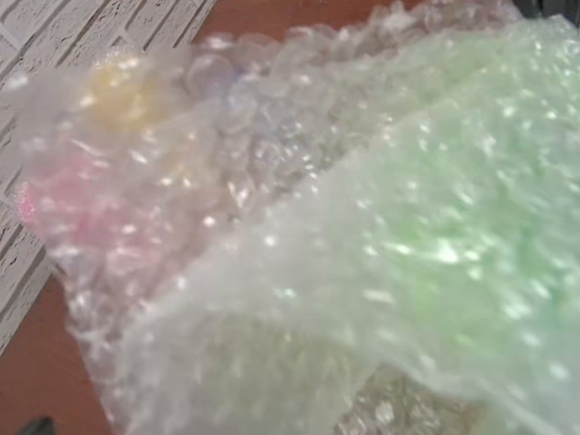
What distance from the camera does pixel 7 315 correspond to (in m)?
0.681

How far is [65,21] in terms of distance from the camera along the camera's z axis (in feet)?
2.238

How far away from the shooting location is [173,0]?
2.733 ft

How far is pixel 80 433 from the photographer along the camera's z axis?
0.522 m

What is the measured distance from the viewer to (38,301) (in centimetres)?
66.9

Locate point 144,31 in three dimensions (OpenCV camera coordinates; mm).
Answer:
(-254, -306, 793)

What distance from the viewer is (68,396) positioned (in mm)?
557

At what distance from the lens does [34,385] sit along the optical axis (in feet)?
1.937

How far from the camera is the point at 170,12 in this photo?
0.830 metres

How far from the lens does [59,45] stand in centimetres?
68.1
